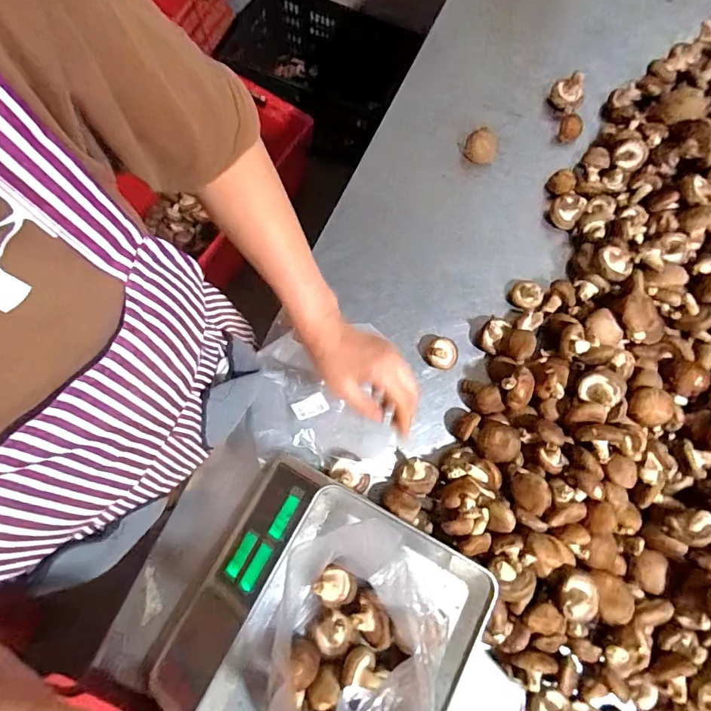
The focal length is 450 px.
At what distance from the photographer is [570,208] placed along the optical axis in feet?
2.387

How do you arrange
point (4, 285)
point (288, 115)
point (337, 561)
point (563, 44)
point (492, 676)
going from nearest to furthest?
point (4, 285) < point (337, 561) < point (492, 676) < point (563, 44) < point (288, 115)

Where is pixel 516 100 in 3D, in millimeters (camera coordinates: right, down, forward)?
(283, -448, 801)

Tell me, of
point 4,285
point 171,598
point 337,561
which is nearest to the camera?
point 4,285

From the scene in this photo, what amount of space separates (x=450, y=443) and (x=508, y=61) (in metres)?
0.680

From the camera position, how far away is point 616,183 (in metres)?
0.740

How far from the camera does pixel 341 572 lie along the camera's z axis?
19.69 inches

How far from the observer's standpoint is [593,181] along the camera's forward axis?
738 millimetres

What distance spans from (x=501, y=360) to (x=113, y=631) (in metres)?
0.632

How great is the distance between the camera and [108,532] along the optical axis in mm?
462

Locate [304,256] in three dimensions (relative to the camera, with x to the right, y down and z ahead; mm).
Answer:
(-51, -100, 461)

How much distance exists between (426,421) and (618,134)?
1.858 ft

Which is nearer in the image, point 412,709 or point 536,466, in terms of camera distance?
point 412,709

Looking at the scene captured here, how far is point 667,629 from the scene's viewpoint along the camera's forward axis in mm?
556

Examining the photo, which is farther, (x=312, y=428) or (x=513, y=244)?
(x=513, y=244)

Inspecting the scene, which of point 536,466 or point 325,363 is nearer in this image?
point 325,363

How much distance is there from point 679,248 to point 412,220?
15.63 inches

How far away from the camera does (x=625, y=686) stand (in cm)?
55.2

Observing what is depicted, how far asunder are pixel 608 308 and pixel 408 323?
28.9cm

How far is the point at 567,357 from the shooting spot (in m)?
0.634

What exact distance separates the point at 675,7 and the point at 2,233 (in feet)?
3.839

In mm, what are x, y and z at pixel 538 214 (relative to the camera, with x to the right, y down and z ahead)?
(305, -236, 758)

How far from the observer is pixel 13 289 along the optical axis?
8.70 inches
